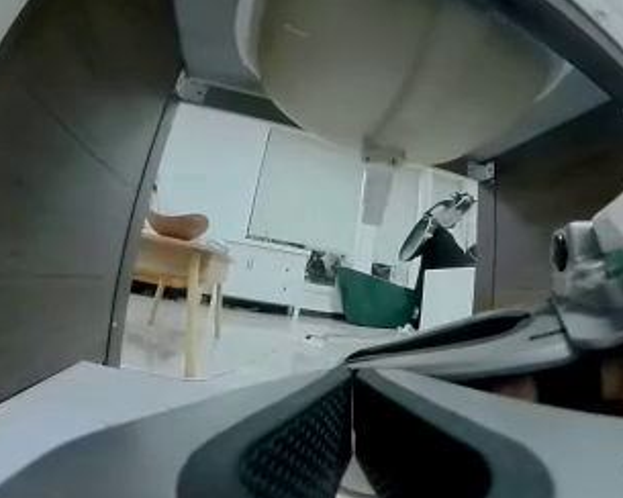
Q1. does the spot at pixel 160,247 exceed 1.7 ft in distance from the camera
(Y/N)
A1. Y

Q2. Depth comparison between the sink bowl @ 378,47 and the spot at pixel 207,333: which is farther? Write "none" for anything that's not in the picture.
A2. spot at pixel 207,333

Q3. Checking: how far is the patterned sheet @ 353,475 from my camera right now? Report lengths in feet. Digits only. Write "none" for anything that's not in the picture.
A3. none

